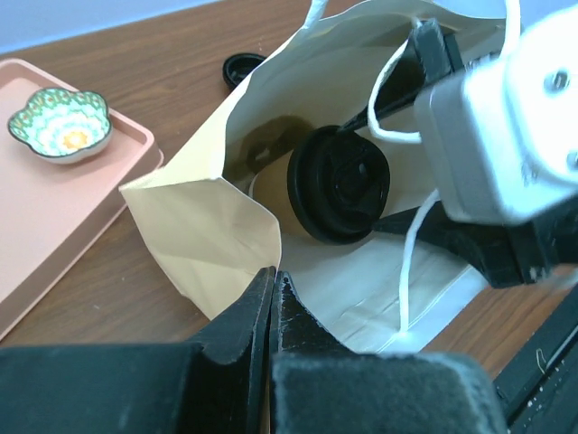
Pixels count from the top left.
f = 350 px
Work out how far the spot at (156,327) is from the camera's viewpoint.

34.6cm.

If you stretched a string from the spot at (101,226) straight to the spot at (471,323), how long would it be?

43.0cm.

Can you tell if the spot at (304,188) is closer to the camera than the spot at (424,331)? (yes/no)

No.

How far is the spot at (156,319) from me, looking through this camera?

35.0cm.

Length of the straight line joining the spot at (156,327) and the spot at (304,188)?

21.8cm.

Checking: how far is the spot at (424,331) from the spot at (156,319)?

26.7cm.

